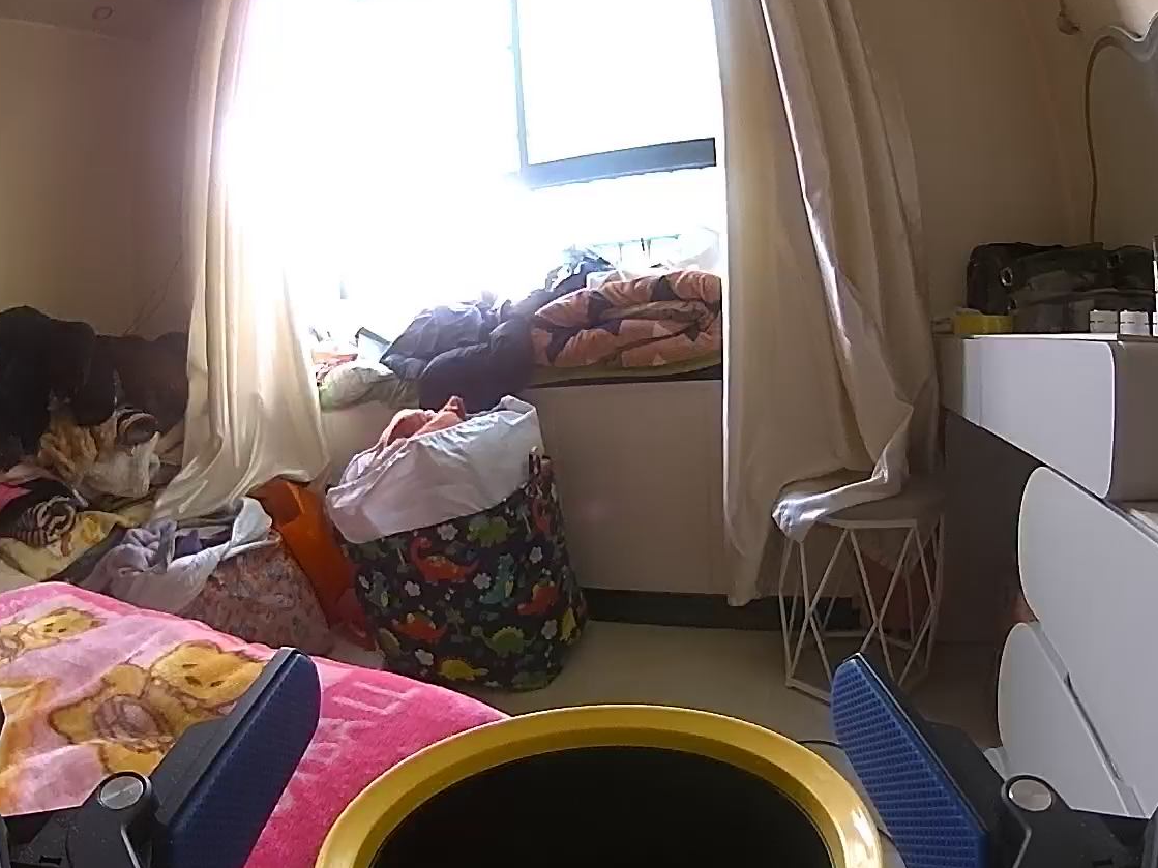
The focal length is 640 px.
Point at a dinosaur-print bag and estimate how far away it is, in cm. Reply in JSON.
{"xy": [479, 599], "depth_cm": 130.7}
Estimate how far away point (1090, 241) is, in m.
1.027
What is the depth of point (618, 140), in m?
2.101
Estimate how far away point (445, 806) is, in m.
0.336
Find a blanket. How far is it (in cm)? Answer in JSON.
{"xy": [646, 319], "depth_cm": 150.3}
